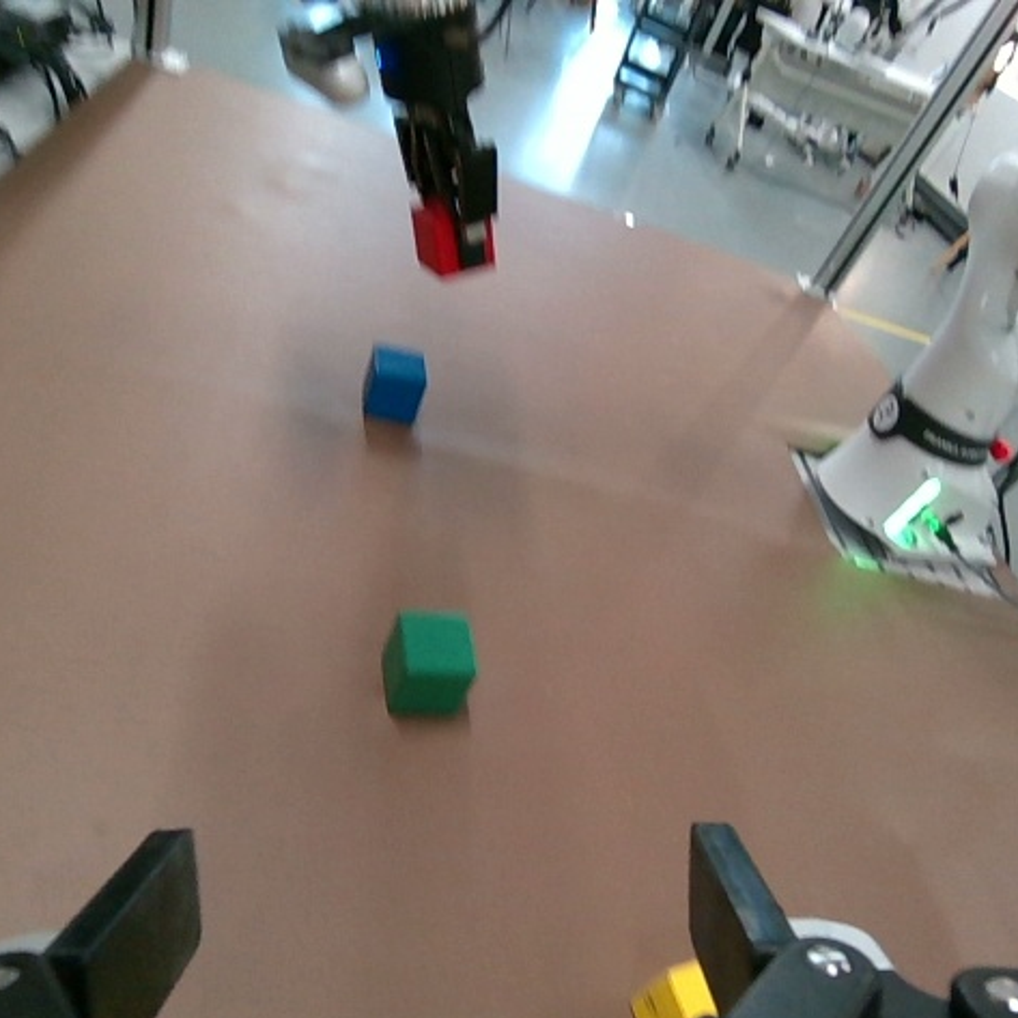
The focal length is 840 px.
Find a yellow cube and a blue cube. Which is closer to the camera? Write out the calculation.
Yellow cube: at (672, 999), depth ≈ 43.9 cm
Blue cube: at (397, 386), depth ≈ 77.6 cm
Compare the depths: 43.9 < 77.6
Answer: yellow cube
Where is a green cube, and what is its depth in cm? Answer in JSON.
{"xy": [429, 663], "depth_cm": 54.5}
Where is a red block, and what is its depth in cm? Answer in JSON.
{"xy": [448, 231], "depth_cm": 65.0}
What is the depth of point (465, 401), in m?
0.868
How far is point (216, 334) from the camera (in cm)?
80.4
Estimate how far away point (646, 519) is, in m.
0.826
